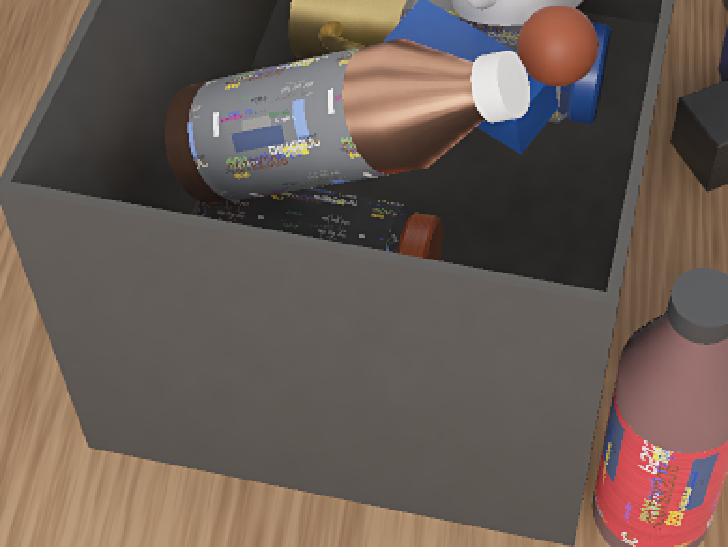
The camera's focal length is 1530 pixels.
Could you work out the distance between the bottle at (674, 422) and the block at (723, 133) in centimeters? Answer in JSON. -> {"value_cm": 27.2}
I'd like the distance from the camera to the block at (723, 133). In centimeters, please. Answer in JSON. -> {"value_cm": 87.6}
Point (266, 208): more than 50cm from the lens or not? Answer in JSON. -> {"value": true}
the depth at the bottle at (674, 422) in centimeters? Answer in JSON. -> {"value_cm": 65.9}
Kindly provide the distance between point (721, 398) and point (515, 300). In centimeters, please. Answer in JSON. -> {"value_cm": 11.0}
